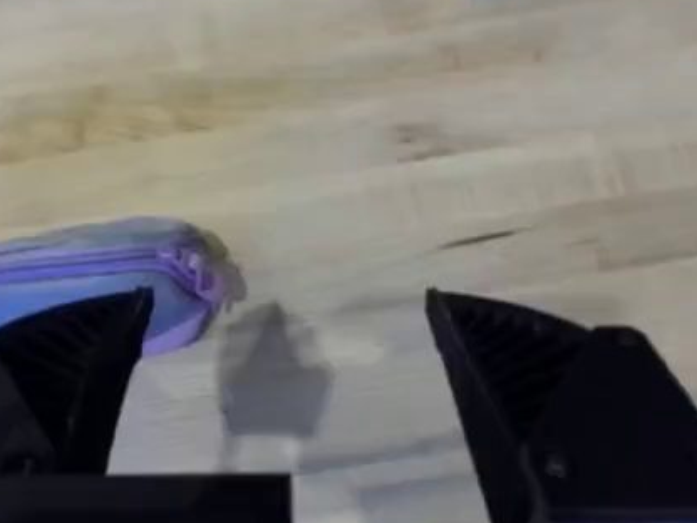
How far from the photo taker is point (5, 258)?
0.279 meters

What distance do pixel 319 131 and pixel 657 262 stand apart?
0.225 meters

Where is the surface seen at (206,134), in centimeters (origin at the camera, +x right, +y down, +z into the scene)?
(-9.4, -8.4, 39.7)

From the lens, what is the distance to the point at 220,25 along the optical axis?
413 millimetres

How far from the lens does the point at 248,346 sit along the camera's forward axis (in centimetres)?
37.4

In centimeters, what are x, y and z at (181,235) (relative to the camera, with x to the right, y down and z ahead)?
(-9.1, -1.4, 32.7)

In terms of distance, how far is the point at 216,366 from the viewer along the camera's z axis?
1.214 feet

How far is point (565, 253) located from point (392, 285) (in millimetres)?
109

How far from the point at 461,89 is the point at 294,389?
0.224m

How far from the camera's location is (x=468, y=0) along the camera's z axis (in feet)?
1.400

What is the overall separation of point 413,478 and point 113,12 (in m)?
0.365

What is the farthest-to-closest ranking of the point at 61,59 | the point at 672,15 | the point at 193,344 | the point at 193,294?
the point at 672,15 > the point at 61,59 > the point at 193,344 > the point at 193,294

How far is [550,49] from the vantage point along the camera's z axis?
42.3cm

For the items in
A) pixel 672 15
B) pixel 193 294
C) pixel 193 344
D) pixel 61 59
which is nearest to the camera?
pixel 193 294

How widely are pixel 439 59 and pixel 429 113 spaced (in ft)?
0.130

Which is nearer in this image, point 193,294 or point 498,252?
point 193,294

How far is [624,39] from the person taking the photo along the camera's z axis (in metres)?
0.427

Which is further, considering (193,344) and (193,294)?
(193,344)

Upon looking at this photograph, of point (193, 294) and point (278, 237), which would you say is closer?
point (193, 294)

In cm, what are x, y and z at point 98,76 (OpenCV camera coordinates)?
(-17.1, -12.7, 40.0)

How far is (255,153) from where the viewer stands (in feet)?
1.301

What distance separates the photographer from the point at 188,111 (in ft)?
1.310

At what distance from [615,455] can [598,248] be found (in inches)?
12.06
